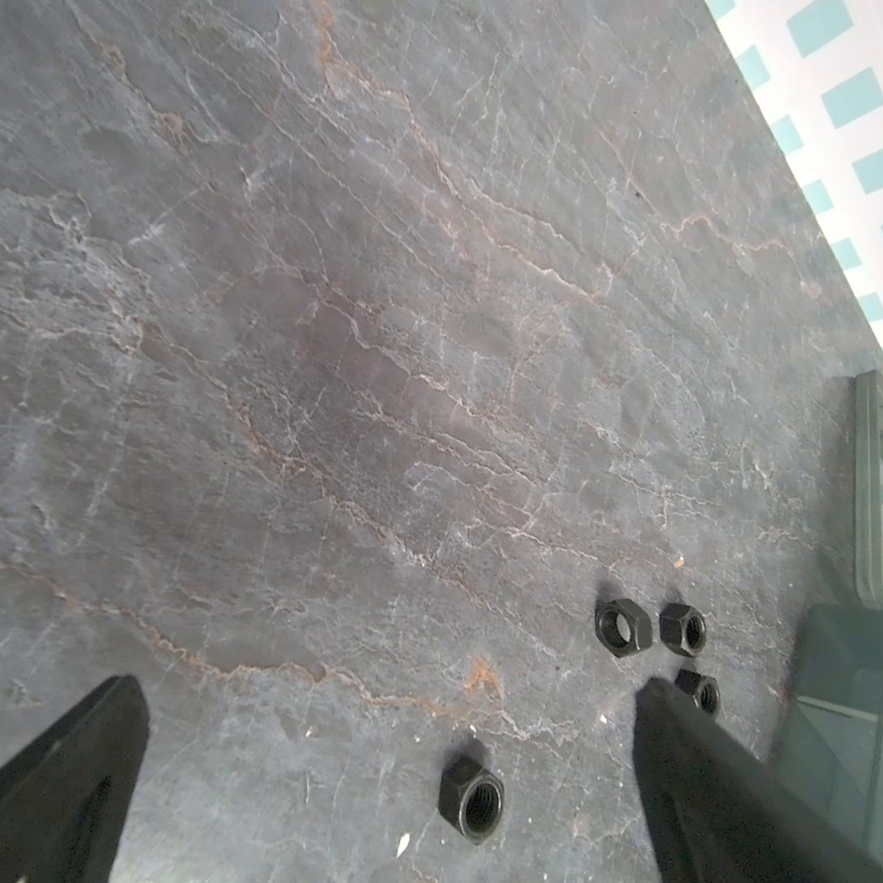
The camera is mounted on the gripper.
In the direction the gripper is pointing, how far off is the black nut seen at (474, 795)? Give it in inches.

1.7

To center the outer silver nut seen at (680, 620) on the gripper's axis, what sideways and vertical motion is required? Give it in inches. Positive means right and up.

[5.8, -4.0]

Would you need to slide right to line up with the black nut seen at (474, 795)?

yes

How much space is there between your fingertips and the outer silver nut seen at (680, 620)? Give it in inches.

8.4

